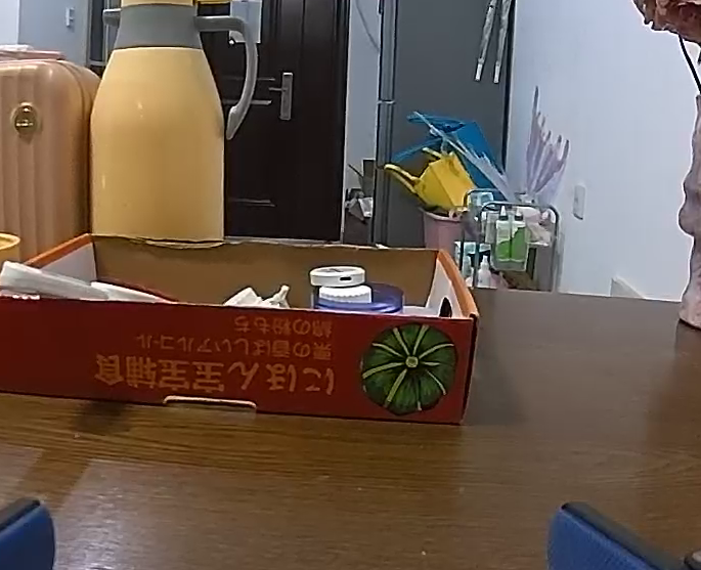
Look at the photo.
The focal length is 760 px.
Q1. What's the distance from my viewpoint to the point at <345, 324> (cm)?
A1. About 46.0 cm.

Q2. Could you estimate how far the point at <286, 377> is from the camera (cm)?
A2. I'd estimate 47.1 cm.

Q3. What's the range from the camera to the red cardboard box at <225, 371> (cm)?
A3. That's 47.1 cm.

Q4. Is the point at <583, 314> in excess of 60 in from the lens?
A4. nope

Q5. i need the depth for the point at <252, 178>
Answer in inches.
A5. The camera is 197.9 in from the point at <252, 178>.

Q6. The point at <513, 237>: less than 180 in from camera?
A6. yep

